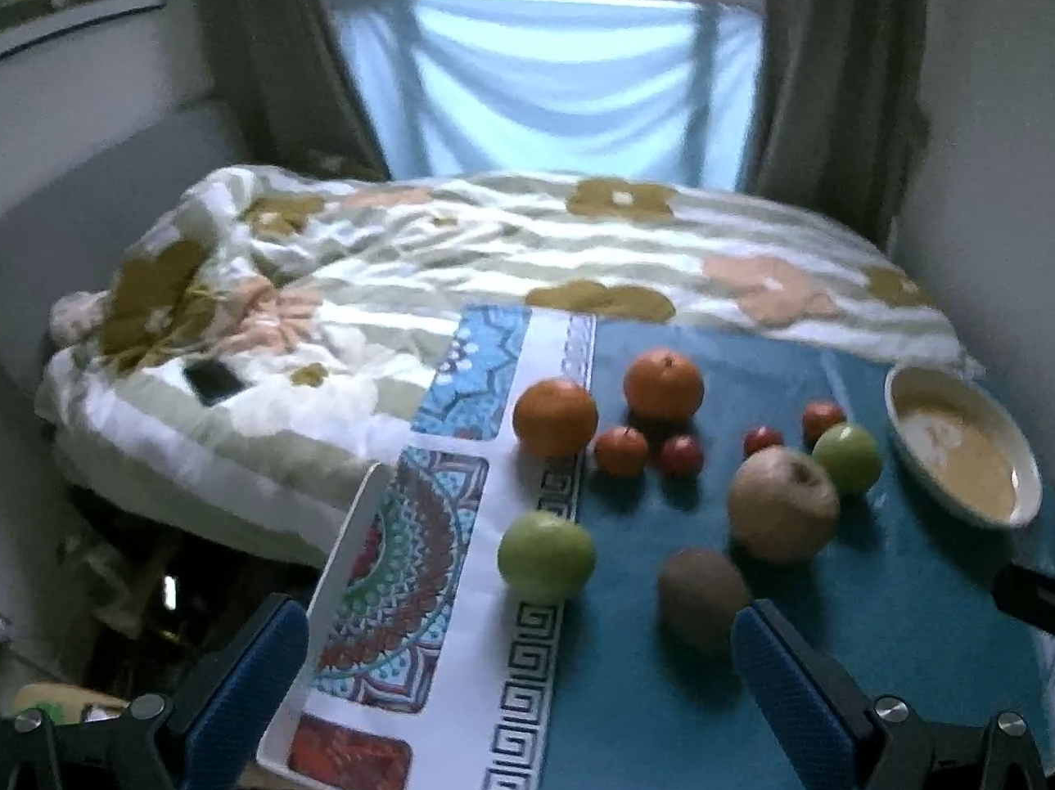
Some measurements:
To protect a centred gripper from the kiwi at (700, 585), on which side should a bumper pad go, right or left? right
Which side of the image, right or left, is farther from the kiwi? left
